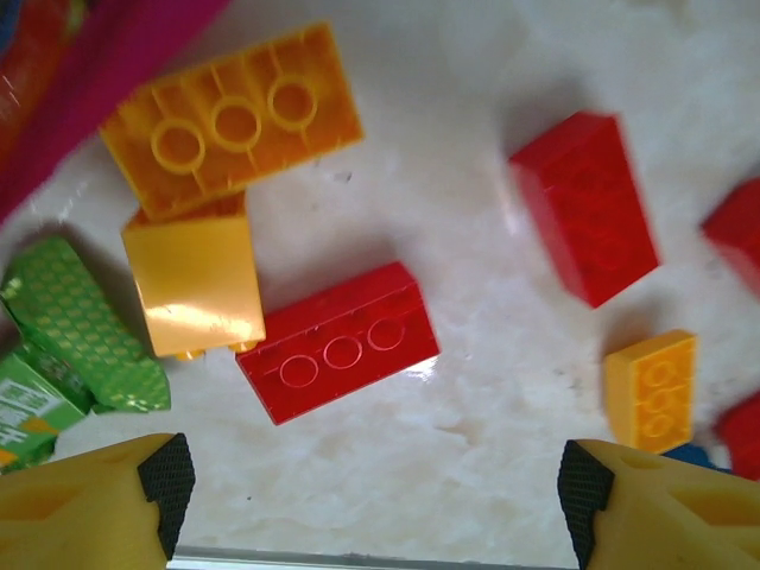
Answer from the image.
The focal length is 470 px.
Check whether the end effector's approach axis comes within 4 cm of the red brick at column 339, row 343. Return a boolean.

True

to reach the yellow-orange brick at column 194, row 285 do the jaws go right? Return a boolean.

False

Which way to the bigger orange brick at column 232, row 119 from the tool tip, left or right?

Left for the bigger orange brick at column 232, row 119.

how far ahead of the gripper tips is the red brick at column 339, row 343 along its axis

64 mm ahead.

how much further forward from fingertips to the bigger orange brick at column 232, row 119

I'd say 59 mm.

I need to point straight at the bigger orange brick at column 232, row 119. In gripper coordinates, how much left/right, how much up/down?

It's 38 mm to the left and 58 mm up in the gripper's frame.

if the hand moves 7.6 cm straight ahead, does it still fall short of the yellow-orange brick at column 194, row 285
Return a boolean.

False

